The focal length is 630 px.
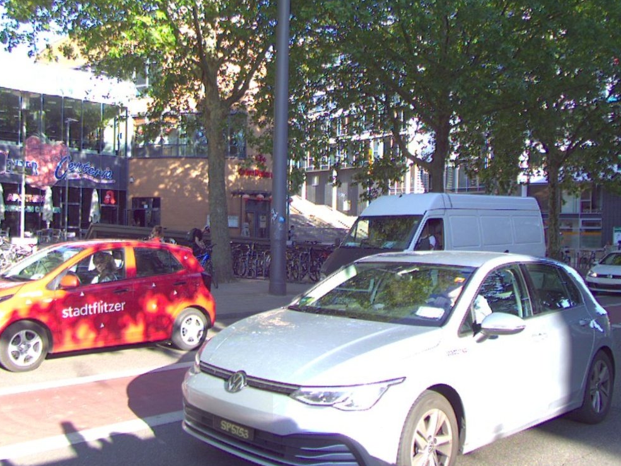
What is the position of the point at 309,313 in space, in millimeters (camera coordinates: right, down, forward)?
(-23, 566, 4606)

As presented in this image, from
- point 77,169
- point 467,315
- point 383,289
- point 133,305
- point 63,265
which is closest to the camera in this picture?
point 467,315

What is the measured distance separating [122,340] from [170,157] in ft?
125

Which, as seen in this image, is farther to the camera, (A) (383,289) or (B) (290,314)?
(A) (383,289)

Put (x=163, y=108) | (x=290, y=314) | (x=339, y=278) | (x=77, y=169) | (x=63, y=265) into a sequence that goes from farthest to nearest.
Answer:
(x=77, y=169) → (x=163, y=108) → (x=63, y=265) → (x=339, y=278) → (x=290, y=314)

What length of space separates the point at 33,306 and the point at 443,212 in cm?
831

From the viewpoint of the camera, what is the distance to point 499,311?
4.93 metres

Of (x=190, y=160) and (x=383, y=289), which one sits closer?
(x=383, y=289)

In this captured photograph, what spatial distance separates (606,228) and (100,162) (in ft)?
143

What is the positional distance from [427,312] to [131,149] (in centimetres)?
4360

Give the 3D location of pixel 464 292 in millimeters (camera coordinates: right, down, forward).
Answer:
(1035, 393, 4506)

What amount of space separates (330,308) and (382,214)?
834 cm

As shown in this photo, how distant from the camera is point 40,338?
268 inches

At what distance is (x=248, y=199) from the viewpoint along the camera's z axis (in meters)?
52.0

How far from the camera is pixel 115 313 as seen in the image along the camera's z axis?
298 inches

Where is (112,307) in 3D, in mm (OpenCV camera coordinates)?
(-2472, 894, 7526)

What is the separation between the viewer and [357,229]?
1334 cm

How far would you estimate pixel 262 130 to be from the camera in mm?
18342

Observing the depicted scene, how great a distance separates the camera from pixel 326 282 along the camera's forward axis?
5375 millimetres

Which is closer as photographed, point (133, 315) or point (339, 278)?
point (339, 278)

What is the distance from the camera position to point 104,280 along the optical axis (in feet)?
24.8

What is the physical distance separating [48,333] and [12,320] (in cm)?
47

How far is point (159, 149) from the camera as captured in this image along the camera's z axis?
44.6 metres
